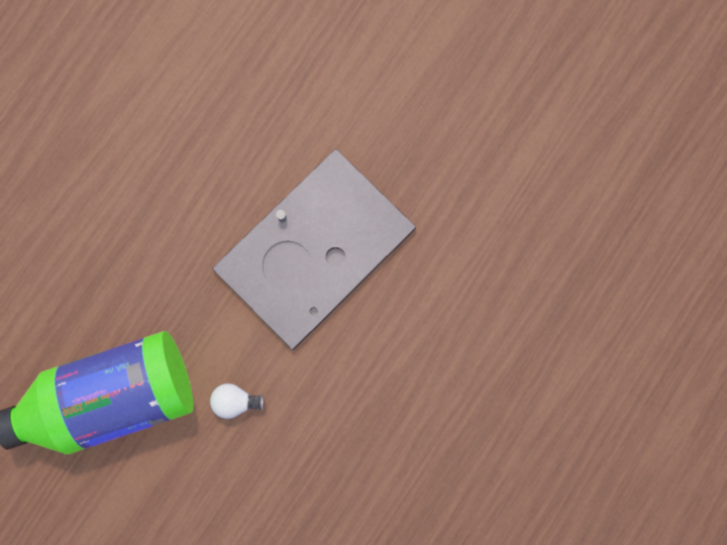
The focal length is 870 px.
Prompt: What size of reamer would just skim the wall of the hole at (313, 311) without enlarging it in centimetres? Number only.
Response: 0.7

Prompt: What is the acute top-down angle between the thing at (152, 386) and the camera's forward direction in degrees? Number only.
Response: 72

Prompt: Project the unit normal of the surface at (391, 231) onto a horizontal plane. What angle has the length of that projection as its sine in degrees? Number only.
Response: 0

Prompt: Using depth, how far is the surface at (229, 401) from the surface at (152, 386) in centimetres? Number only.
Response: 6.3

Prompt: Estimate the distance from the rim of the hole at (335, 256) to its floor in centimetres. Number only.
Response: 0.9

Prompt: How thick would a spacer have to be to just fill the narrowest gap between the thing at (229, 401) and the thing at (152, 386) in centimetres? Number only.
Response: 1.3

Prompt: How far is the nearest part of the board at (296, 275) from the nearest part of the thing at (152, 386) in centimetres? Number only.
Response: 5.9

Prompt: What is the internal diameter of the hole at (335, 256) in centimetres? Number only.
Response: 1.6

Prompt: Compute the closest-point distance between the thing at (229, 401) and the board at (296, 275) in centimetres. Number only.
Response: 4.1

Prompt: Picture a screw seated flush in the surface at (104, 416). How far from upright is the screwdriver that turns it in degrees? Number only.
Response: 30

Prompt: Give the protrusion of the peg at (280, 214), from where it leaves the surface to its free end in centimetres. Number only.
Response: 1.6

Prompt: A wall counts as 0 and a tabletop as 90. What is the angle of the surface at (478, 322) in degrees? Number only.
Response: 90

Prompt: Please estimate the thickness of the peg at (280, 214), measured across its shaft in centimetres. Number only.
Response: 0.7

